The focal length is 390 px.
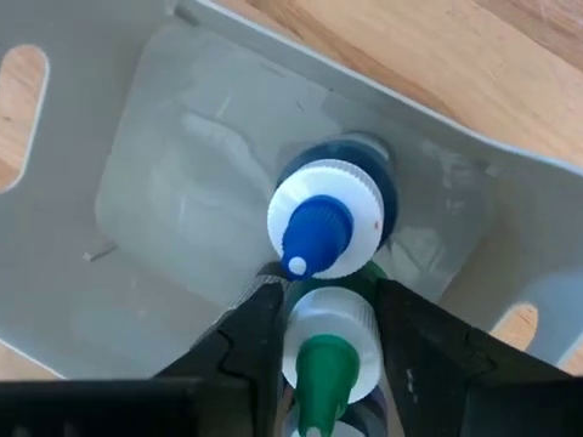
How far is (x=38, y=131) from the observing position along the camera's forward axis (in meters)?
0.17

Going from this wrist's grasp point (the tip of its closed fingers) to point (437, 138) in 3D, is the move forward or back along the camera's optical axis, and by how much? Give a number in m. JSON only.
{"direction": "forward", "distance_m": 0.056}

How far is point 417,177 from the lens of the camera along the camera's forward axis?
175mm

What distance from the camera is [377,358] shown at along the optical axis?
0.09 m

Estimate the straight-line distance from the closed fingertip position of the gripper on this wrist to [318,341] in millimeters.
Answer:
20

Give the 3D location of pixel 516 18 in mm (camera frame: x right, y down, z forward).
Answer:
(90, -79, 156)

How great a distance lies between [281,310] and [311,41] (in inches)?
5.17

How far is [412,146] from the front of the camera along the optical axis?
17.3 cm

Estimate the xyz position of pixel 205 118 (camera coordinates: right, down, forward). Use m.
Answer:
(-0.041, -0.048, 0.190)

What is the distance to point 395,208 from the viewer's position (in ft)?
0.35

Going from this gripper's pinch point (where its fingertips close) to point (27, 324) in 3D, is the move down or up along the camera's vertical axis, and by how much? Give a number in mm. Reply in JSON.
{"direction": "down", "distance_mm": 20}

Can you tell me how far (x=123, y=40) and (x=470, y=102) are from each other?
0.507 feet

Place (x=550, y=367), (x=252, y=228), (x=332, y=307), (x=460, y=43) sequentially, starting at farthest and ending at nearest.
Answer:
(x=252, y=228)
(x=460, y=43)
(x=332, y=307)
(x=550, y=367)

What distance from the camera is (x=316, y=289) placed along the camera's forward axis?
102 mm

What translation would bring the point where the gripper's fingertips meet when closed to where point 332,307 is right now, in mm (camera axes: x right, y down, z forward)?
(0, 1, -15)

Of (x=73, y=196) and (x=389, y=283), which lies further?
(x=73, y=196)

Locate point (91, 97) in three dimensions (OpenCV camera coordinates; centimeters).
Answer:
(-9.2, -5.6, 18.1)

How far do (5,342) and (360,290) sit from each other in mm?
127

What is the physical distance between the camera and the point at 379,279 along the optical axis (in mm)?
107

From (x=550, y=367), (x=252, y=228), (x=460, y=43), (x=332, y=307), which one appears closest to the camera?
(x=550, y=367)

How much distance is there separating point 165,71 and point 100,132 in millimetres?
47

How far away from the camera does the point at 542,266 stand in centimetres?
12.1

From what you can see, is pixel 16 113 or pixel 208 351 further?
pixel 16 113

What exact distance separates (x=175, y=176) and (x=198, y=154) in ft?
0.06

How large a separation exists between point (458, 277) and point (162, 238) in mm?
149

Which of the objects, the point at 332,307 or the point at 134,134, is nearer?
the point at 332,307

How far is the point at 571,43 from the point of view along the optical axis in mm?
154
